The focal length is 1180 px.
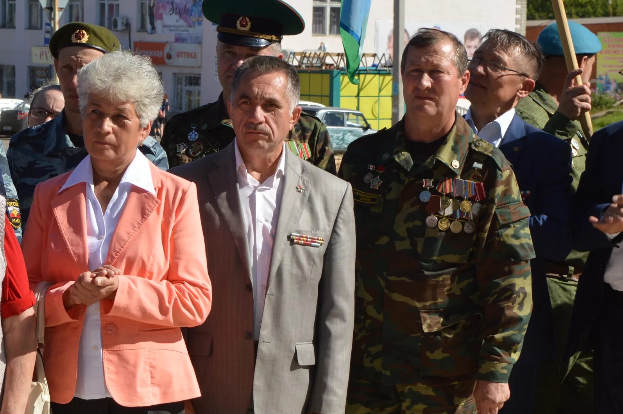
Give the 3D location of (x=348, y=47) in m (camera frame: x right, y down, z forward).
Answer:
(0.18, -0.75, 5.61)

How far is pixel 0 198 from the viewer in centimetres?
350

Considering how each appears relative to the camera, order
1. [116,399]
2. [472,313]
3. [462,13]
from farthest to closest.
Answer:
1. [462,13]
2. [472,313]
3. [116,399]

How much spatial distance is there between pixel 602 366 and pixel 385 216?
1.06 m

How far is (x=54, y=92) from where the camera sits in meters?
6.91

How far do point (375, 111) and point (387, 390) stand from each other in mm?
33340

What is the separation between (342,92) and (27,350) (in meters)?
34.0

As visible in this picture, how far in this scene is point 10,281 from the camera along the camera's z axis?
135 inches

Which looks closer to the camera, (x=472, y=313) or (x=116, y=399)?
(x=116, y=399)

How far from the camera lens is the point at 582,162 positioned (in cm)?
510

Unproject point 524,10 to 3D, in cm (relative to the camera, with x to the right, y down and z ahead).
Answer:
(784, -723, 4403)

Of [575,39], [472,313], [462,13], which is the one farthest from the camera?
[462,13]

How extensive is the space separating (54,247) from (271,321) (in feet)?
2.46

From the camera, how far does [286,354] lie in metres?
3.87

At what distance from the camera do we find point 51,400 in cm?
360

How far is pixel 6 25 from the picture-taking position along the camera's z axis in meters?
47.3

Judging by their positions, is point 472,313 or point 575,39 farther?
point 575,39

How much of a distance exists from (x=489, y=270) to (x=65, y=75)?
1.91 meters

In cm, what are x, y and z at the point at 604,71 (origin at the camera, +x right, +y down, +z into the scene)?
(1195, -554, 4892)

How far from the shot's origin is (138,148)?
4106 mm

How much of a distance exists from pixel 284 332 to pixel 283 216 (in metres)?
0.38

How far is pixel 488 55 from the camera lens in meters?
4.80

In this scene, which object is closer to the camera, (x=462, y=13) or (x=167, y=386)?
(x=167, y=386)
